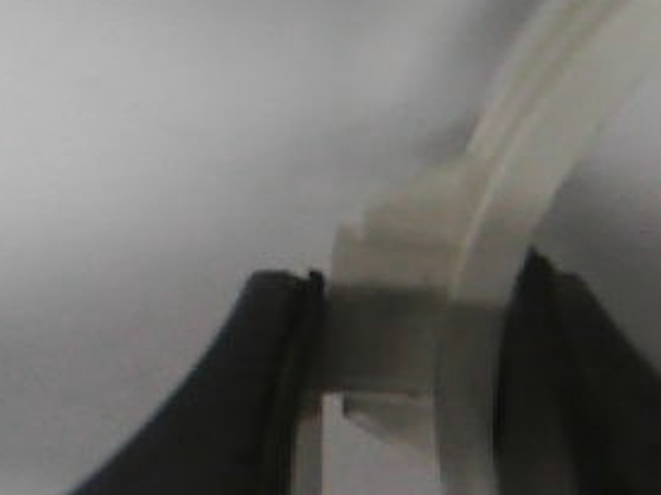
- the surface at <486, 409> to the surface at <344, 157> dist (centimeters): 4
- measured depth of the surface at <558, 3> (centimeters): 13
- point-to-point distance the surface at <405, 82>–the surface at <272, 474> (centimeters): 7
